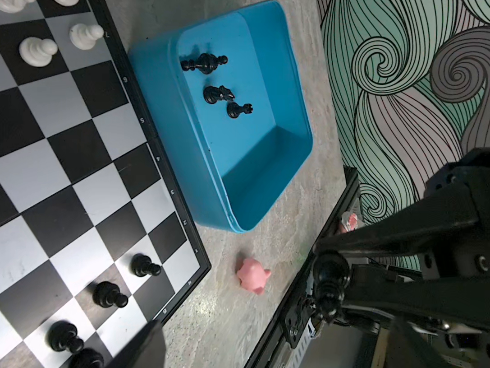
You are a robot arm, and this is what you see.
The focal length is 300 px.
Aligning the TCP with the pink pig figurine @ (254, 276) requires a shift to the left.
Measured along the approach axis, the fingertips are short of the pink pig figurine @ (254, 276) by 20.9 cm.
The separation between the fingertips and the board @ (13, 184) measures 18.0 cm.
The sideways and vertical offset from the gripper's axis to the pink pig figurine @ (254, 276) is 2.3 cm to the left and 19.9 cm down.
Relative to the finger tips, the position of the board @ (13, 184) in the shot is higher.
